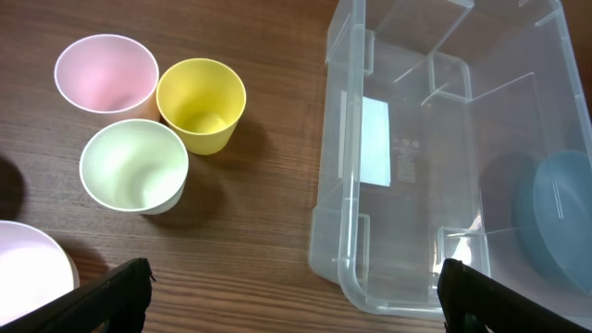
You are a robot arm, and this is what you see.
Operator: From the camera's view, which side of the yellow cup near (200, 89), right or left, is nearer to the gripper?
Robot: right
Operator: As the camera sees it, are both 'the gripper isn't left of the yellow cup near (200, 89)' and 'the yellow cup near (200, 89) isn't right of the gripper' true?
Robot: yes
